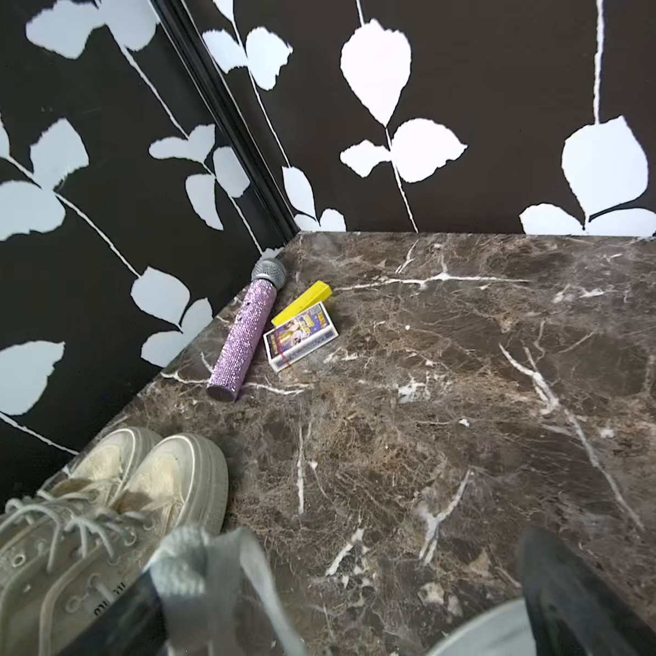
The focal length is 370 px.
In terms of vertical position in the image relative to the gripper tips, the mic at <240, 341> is further up.
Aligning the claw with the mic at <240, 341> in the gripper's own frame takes 15.5 centimeters to the left and 12.6 centimeters down.
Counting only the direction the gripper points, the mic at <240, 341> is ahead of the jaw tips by 35.3 centimeters.
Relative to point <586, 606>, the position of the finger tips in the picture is higher.
